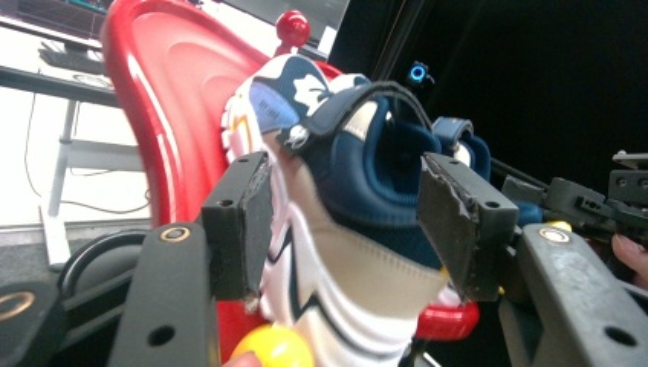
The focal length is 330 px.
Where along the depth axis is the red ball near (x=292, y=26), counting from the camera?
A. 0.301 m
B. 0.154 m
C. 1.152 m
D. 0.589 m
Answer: A
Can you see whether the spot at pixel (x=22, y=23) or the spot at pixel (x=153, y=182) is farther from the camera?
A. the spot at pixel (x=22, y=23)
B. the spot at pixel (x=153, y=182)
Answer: A
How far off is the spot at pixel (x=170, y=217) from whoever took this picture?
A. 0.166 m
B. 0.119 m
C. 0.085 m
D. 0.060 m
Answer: A
